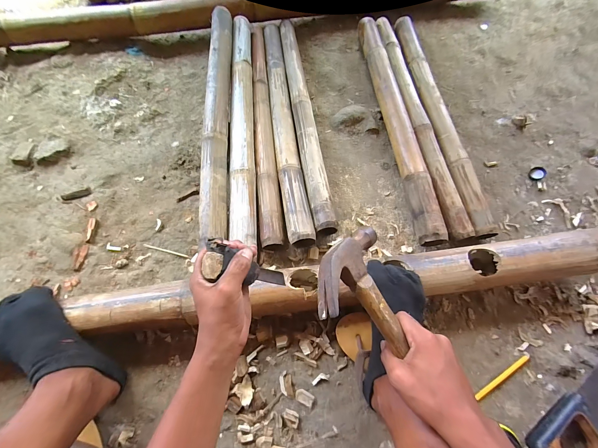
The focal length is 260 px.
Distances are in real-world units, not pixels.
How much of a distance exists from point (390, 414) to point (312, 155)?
17.82 inches

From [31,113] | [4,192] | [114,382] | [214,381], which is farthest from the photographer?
[31,113]

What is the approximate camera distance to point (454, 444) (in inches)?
9.71

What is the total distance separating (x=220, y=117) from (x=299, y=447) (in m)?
0.633

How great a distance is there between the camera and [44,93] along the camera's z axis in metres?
0.679

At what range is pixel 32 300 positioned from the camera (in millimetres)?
394

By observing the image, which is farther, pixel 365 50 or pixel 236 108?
pixel 365 50

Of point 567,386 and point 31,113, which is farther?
point 31,113

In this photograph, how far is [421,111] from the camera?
607 mm

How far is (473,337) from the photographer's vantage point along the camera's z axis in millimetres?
483

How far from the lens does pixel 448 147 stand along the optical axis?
0.592 meters

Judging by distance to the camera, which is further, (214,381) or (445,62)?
(445,62)

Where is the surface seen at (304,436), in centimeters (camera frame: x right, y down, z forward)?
(0.9, 35.8, 43.8)

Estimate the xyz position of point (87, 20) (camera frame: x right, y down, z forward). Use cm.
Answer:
(-55.8, -53.7, 68.8)

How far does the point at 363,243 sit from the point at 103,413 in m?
0.505

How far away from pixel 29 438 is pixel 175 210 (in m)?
0.387

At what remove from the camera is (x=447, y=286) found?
439 millimetres

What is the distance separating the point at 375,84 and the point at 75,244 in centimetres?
75.9

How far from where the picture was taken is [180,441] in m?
0.242

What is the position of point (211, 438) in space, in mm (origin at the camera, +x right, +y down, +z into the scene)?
(-87, 214, 259)

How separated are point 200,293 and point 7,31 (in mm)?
921

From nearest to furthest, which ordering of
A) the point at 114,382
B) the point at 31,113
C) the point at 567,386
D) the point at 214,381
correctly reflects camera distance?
the point at 214,381 < the point at 114,382 < the point at 567,386 < the point at 31,113

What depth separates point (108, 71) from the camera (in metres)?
0.698
